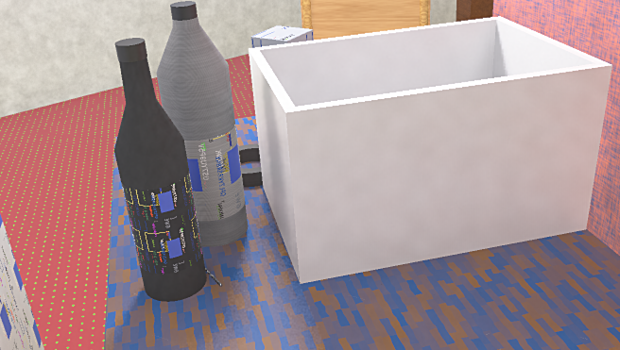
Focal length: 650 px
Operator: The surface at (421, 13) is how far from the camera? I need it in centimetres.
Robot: Roughly 208.1 centimeters
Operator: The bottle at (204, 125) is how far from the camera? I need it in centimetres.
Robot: Roughly 77.9 centimeters
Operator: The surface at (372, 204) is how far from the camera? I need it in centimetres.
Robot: Roughly 74.7 centimeters
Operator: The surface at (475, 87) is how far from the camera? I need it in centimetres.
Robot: Roughly 71.2 centimeters
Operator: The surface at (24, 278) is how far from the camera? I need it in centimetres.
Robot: Roughly 218.3 centimeters
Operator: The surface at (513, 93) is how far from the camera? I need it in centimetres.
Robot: Roughly 72.7 centimeters
